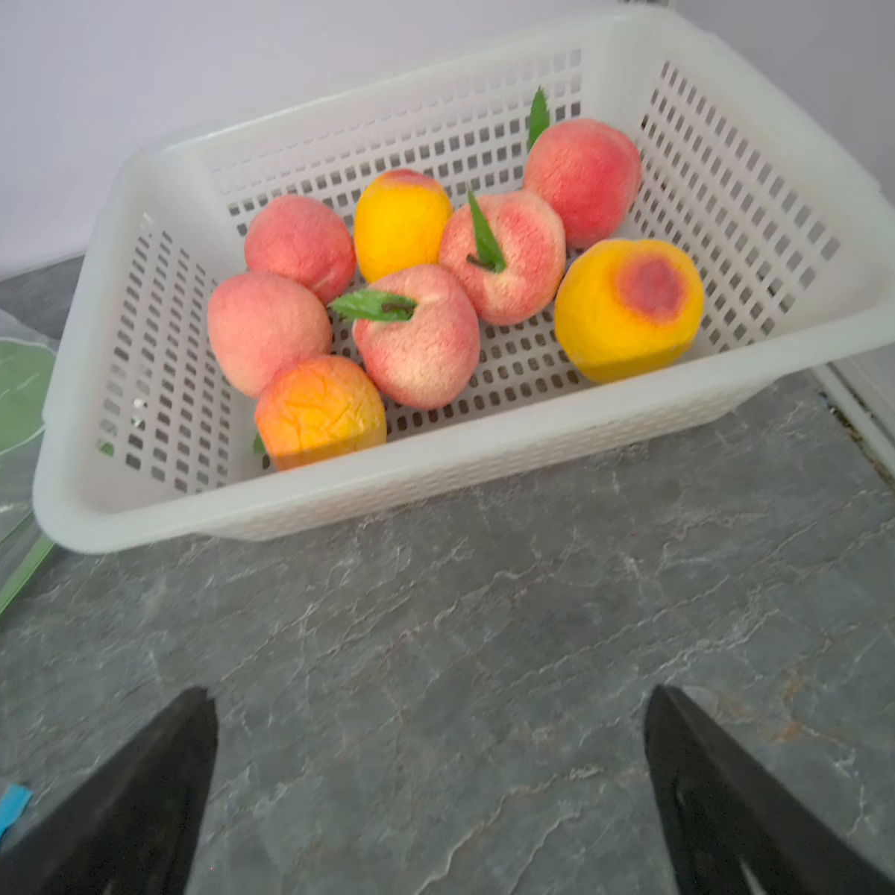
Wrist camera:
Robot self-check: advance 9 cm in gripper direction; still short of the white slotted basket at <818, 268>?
yep
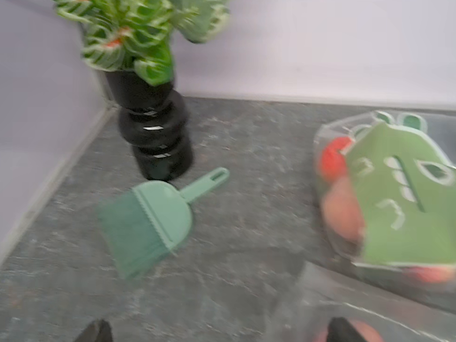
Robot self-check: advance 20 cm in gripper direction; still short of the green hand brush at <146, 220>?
yep
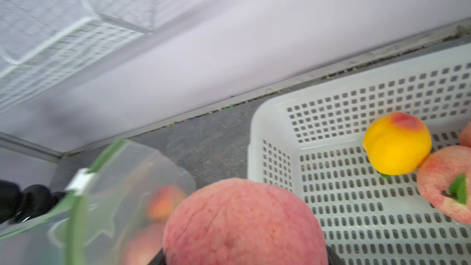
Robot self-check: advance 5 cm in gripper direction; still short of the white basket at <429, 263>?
yep
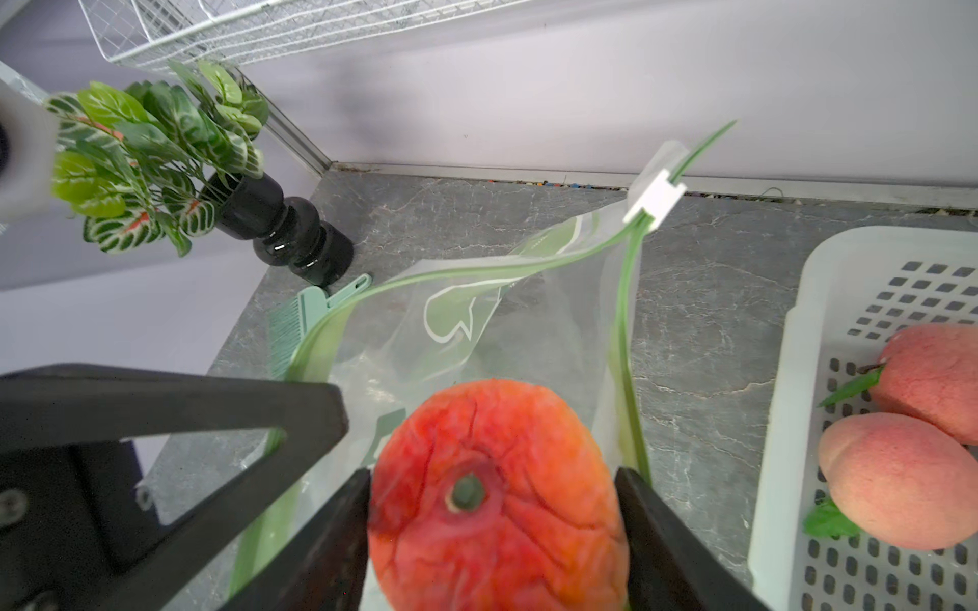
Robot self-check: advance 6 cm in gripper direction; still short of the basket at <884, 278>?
yep
